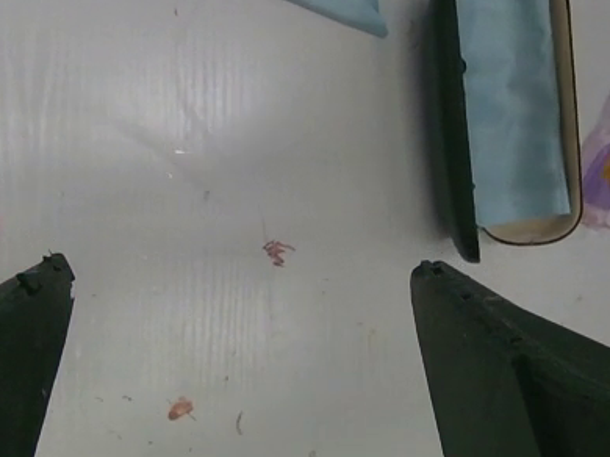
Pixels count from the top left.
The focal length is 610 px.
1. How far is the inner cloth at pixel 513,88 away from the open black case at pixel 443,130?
7.8cm
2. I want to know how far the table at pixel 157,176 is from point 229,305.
7.6cm
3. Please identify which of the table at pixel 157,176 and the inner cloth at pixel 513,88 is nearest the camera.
The table
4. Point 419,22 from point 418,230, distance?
12.3cm
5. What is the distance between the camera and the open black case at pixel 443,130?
32.3cm
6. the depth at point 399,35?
35.2cm
